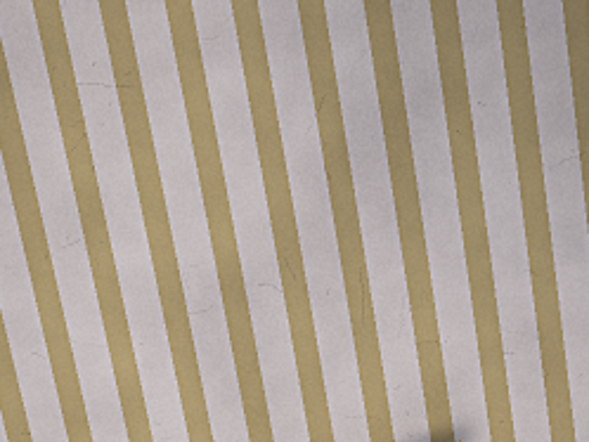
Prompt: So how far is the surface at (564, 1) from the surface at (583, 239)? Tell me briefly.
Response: Straight line: 0.070 m.

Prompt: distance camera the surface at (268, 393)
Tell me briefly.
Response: Maybe 0.211 m.

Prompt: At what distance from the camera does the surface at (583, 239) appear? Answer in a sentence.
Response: Its depth is about 0.206 m.

